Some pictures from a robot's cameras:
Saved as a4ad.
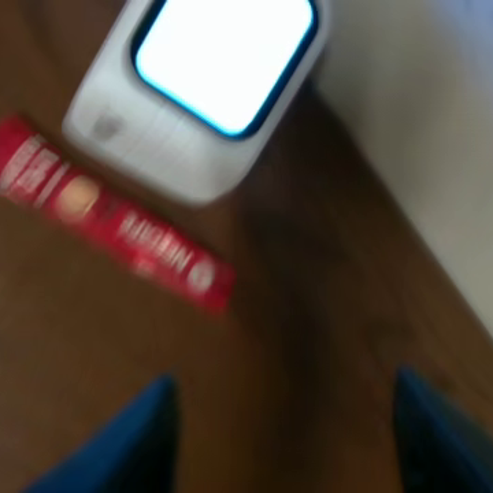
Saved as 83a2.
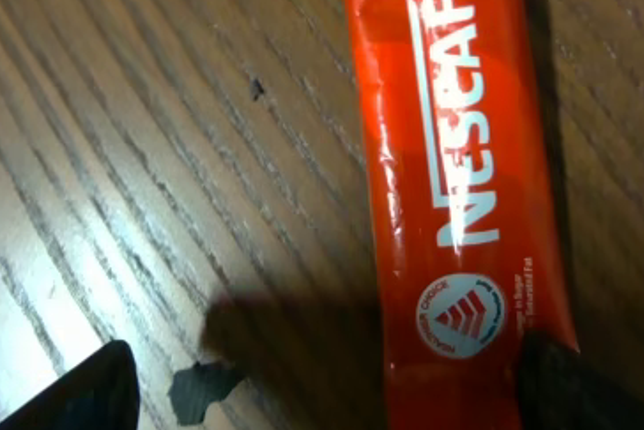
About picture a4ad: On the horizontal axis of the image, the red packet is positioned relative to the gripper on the left.
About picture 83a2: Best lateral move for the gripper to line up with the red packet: right.
